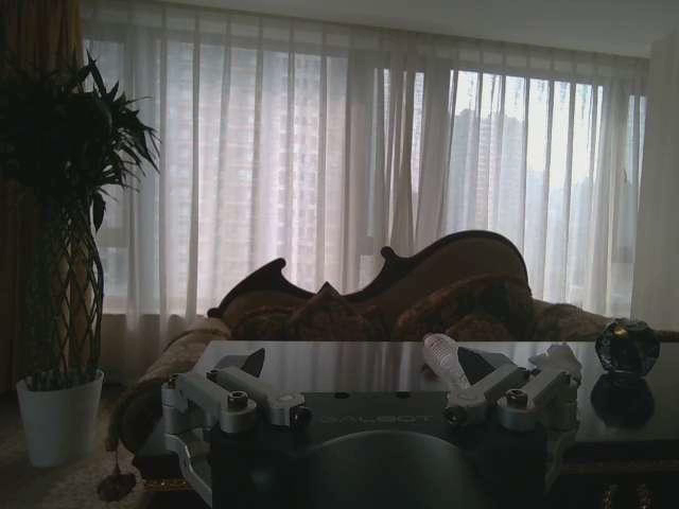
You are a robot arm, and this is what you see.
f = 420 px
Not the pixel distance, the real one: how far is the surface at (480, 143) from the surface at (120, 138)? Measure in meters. 2.16 meters.
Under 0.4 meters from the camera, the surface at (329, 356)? No.
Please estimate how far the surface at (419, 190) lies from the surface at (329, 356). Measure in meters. 2.16 meters.
